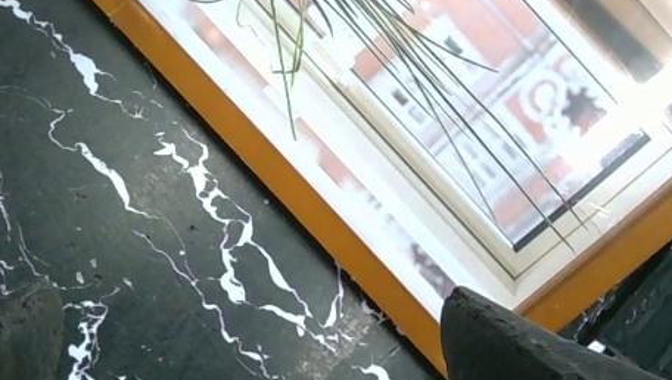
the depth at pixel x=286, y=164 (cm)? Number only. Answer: 39.9
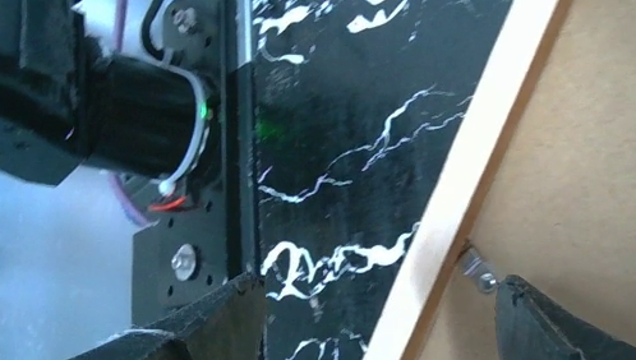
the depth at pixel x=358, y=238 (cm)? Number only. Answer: 23.0
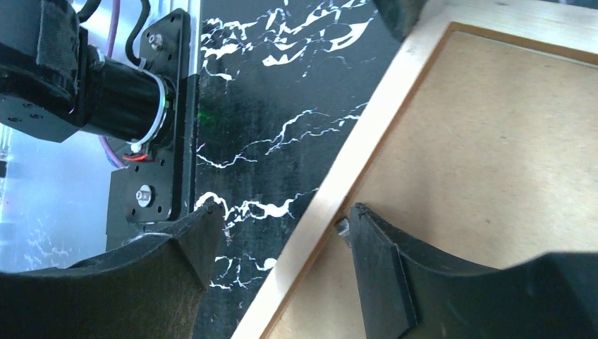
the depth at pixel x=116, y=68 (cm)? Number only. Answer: 23.5
